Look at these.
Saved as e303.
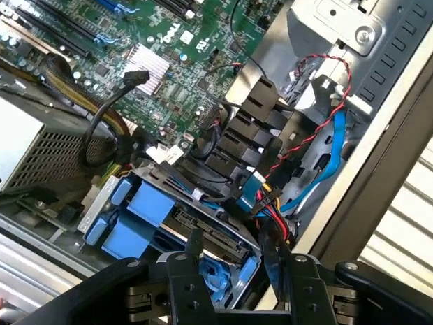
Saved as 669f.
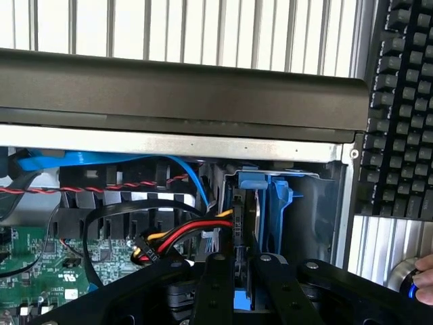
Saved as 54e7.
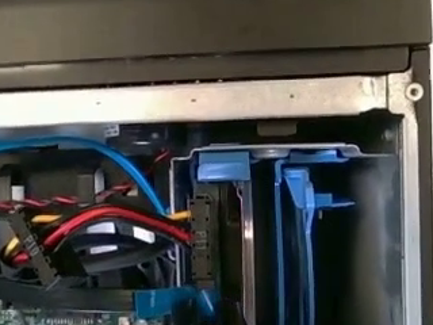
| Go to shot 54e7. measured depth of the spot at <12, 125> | 6.2 inches |
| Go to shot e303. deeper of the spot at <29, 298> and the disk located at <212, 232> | the spot at <29, 298> |
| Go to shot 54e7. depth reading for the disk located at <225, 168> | 6.4 inches |
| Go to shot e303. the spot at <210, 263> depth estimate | 9.2 inches |
